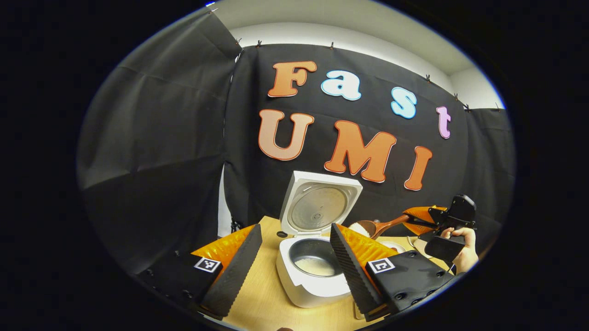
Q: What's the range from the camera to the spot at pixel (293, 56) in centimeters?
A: about 70.9cm
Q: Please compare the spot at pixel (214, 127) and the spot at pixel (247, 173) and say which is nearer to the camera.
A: the spot at pixel (214, 127)
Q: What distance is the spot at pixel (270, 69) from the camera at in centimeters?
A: about 75.5cm
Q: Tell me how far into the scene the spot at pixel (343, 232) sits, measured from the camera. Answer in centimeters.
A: about 12.1cm
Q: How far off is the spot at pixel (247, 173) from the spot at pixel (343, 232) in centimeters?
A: about 94.3cm
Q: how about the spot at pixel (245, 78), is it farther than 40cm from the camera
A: yes
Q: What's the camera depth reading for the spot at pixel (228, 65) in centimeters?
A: about 69.3cm
